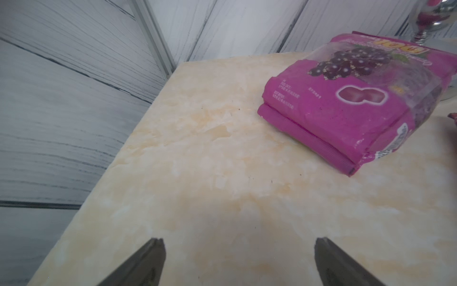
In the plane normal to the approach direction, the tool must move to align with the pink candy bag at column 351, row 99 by 0.107 m right and 0.060 m up.
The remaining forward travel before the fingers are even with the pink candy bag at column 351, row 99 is 0.084 m.
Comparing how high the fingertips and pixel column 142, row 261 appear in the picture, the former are higher.
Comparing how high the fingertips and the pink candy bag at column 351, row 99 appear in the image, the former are lower.
